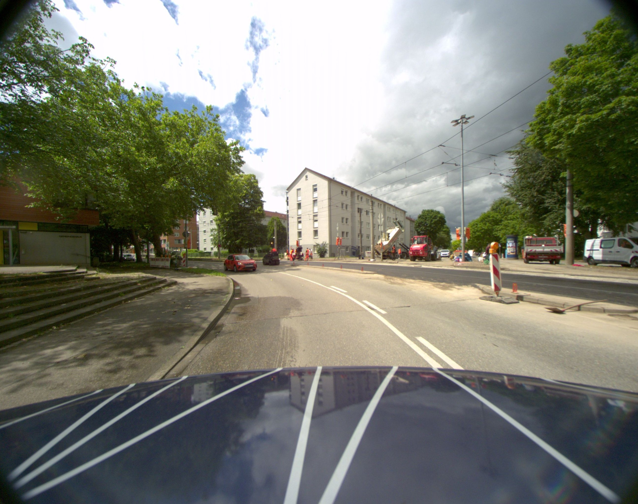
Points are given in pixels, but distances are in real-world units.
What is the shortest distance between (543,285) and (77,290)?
15.9 meters

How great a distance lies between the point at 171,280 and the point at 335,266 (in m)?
12.2

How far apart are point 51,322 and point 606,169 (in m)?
24.3

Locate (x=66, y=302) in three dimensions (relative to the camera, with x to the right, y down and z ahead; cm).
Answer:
(-654, 124, 577)

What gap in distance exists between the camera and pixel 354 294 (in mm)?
8061

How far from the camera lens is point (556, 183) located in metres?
27.7

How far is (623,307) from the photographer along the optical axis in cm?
544

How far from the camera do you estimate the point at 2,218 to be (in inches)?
625

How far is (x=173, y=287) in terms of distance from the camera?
396 inches

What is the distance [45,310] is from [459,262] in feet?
73.0

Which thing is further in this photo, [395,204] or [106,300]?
[395,204]

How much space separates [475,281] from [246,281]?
38.4ft

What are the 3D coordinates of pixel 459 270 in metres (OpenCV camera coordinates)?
(8.78, 1.02, 14.14)

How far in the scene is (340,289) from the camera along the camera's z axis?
30.5 ft

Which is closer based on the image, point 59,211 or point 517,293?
point 517,293

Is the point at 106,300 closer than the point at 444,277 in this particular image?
Yes

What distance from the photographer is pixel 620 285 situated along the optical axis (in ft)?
25.7

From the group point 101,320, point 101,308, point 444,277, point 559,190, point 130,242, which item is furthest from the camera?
point 130,242

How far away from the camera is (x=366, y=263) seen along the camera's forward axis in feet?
72.8

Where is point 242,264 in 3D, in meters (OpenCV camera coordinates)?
(-6.13, 0.77, 17.66)

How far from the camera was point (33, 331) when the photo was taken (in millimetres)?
4285

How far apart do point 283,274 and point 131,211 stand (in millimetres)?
10916

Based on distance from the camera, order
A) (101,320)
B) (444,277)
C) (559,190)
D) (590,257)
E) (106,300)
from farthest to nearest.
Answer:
(559,190) > (590,257) > (444,277) > (106,300) > (101,320)
